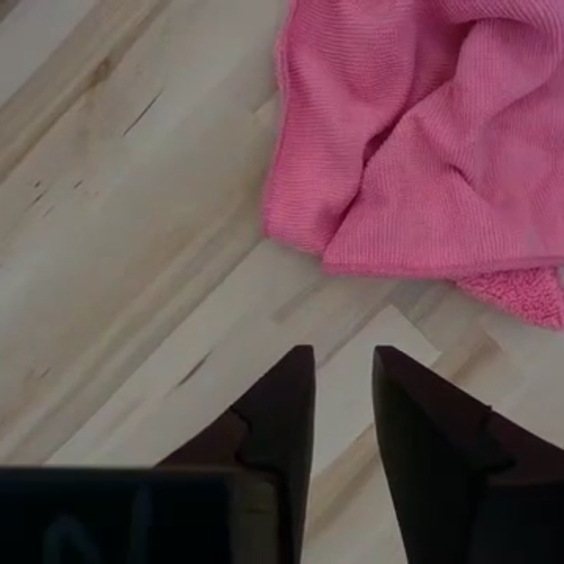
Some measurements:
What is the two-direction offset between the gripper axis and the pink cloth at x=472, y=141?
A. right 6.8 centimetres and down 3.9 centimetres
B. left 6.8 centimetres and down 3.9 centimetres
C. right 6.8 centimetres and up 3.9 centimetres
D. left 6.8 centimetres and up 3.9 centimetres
C
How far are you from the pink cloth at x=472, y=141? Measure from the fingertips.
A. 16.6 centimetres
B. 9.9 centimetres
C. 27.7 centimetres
A
